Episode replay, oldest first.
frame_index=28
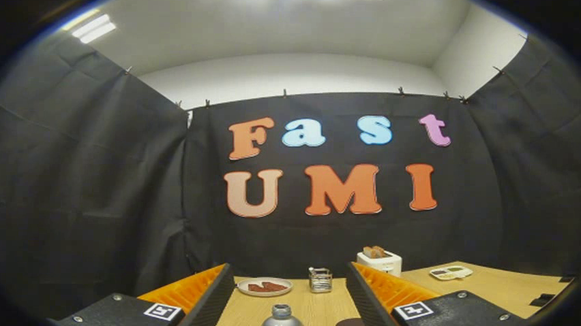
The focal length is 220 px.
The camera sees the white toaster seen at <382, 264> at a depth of 0.623 metres.
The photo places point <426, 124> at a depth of 1.109 metres.
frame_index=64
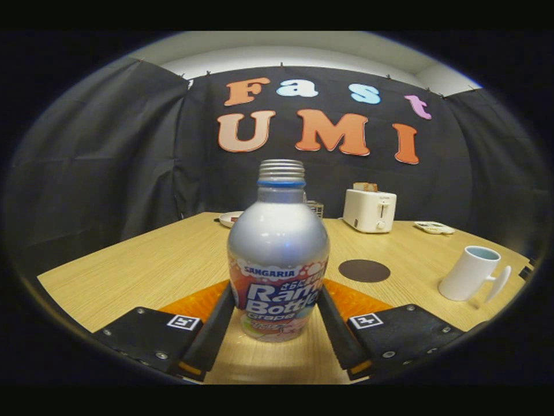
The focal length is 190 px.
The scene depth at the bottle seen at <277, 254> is 0.095 metres.
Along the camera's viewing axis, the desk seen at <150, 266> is 0.276 metres out.
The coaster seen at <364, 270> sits 0.314 metres from the camera.
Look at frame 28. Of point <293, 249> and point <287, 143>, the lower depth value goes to point <293, 249>.
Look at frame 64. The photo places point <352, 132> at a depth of 0.846 metres.
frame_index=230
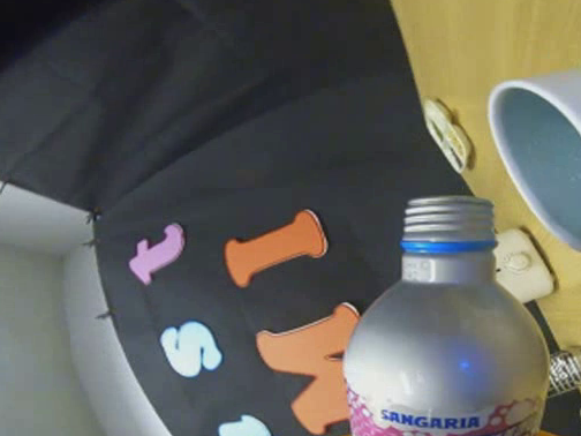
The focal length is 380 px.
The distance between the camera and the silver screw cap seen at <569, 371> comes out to 0.386 metres.
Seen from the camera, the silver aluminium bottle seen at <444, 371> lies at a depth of 0.078 metres.
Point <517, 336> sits 0.081 metres from the camera.
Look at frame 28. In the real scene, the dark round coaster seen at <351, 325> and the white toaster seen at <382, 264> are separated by 0.269 metres, point to point.
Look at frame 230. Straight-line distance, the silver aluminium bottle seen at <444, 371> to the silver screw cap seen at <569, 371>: 0.510 metres.
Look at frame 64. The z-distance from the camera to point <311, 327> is 0.160 metres.
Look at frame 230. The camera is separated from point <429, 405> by 0.076 metres.
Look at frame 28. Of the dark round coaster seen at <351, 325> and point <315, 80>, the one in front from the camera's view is the dark round coaster seen at <351, 325>.
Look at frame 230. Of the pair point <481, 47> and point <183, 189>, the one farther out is point <183, 189>.
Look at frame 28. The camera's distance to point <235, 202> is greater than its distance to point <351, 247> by 0.175 metres.
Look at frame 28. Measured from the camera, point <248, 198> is 1.146 metres away.
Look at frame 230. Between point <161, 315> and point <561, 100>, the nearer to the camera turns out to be point <561, 100>.
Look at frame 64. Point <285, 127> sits 0.899 metres from the camera.
